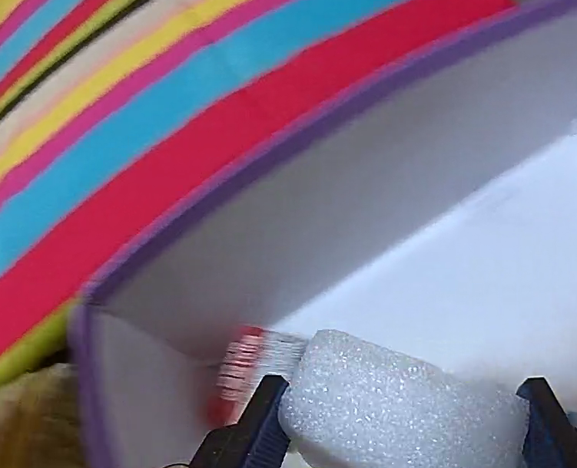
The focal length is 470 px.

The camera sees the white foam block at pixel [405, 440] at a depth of 9.7 centimeters.
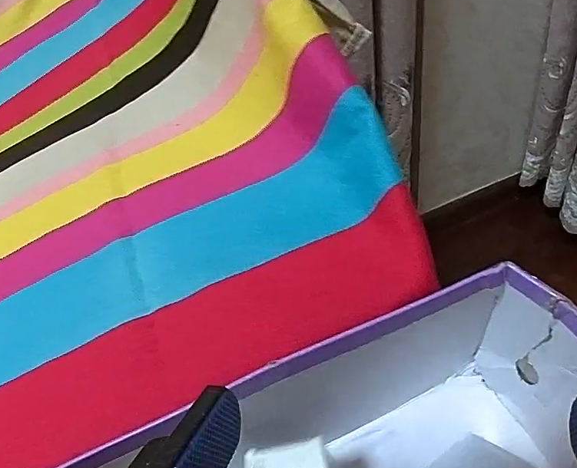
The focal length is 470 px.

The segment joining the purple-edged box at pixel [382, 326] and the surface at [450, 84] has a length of 67.0 centimeters.
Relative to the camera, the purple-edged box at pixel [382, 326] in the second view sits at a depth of 20.8 centimeters.
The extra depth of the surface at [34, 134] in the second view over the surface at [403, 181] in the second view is 16.6 centimeters.
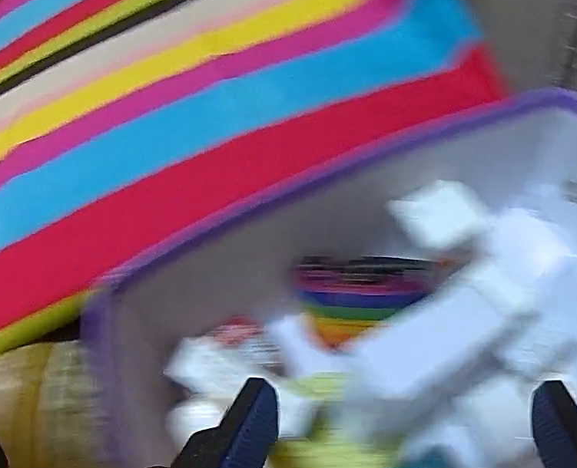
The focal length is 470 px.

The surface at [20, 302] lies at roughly 23.9 centimeters from the camera.
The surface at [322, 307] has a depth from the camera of 26.5 centimeters.
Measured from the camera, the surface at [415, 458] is 22.9 centimeters away.
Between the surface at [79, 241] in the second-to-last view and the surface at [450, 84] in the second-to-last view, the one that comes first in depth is the surface at [79, 241] in the second-to-last view.
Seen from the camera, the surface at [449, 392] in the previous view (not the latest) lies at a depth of 28.5 centimeters.
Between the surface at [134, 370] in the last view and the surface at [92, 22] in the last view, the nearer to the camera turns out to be the surface at [134, 370] in the last view.
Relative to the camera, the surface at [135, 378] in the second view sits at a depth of 21.8 centimeters.
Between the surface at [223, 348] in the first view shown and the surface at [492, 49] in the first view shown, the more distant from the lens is the surface at [223, 348] in the first view shown.
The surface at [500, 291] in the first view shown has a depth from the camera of 23.6 centimeters.
